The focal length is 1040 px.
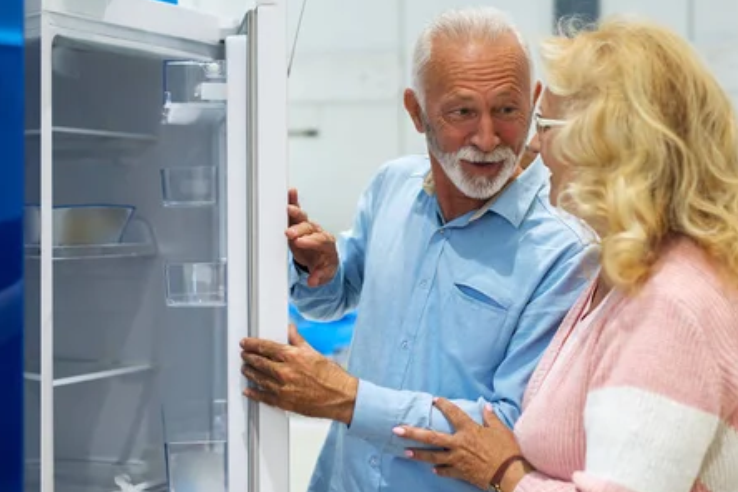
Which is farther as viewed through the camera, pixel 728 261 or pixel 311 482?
pixel 311 482

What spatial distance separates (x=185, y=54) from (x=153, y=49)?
0.25 ft

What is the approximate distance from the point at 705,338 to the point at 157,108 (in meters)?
1.16

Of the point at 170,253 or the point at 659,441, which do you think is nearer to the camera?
the point at 659,441

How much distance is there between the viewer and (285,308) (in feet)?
5.13

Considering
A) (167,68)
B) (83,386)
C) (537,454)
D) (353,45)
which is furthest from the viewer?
(353,45)

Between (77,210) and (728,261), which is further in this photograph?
(77,210)

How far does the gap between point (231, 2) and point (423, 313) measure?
2.79 m

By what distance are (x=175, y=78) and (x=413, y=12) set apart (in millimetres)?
2499

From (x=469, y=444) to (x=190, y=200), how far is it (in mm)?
666

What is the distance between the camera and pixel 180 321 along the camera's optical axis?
204 centimetres

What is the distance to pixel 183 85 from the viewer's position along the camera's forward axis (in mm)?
1756

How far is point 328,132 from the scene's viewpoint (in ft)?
13.9

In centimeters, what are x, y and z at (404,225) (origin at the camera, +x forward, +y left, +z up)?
(198, -7, 4)

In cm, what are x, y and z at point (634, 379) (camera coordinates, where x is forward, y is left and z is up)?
(128, -33, -17)

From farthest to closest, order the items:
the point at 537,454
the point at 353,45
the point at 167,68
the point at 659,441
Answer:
the point at 353,45
the point at 167,68
the point at 537,454
the point at 659,441

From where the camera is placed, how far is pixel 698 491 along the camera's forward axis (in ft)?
4.42

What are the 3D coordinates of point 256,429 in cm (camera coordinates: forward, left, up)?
(160, 17, -28)

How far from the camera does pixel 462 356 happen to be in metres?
1.81

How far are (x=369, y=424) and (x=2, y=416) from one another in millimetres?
553

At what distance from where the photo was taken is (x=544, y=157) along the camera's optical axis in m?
1.55

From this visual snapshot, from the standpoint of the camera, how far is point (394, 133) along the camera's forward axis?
13.6 feet

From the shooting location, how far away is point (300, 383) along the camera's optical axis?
61.8 inches
